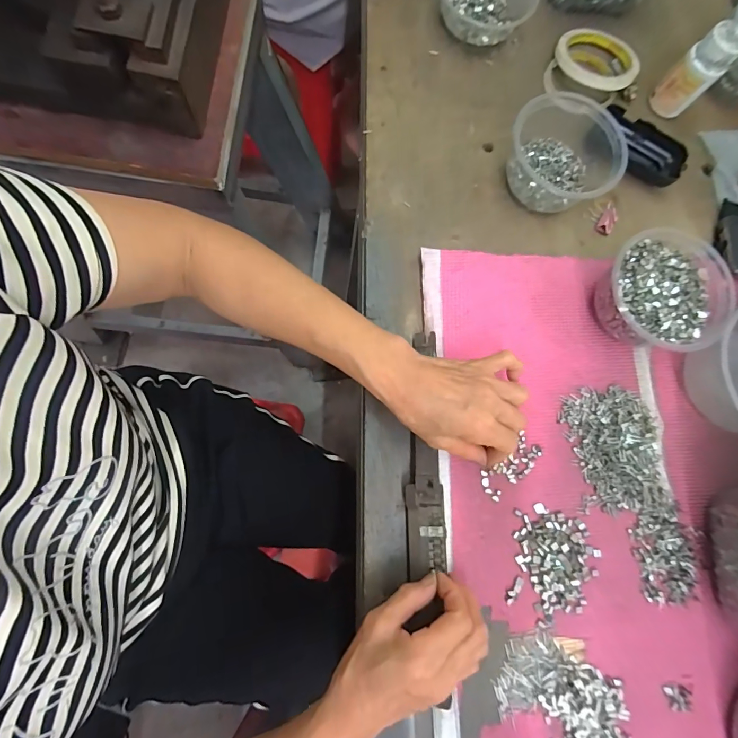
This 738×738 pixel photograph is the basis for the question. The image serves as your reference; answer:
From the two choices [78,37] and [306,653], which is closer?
[78,37]

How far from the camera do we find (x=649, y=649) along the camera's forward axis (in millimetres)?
355

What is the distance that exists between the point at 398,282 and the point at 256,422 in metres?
0.292

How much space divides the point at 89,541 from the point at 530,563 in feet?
1.148

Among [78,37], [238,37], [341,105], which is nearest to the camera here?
[78,37]

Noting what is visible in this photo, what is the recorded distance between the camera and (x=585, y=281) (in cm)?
41.4

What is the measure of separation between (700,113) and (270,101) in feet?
2.070

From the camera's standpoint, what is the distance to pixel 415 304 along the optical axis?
1.316 ft

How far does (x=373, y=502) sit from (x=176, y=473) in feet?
0.715

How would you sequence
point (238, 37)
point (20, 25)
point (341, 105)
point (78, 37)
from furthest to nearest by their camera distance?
point (341, 105)
point (238, 37)
point (20, 25)
point (78, 37)

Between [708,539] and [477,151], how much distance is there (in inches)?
18.17

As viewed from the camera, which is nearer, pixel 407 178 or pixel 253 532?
pixel 407 178

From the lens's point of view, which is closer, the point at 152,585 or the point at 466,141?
the point at 152,585

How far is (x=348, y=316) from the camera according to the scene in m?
0.324

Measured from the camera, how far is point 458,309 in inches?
15.65

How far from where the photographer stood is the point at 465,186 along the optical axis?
0.431 m

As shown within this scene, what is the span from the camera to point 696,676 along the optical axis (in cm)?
35.5

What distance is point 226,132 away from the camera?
1.515ft

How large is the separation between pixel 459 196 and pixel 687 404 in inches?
12.56

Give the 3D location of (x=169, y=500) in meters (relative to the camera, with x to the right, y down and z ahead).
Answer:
(-0.201, 0.133, 0.397)

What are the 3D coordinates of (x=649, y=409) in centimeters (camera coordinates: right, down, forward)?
(28.2, 4.0, 39.7)

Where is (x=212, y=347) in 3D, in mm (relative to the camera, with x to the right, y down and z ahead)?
(-408, -56, 1027)

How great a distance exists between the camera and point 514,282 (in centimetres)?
40.9
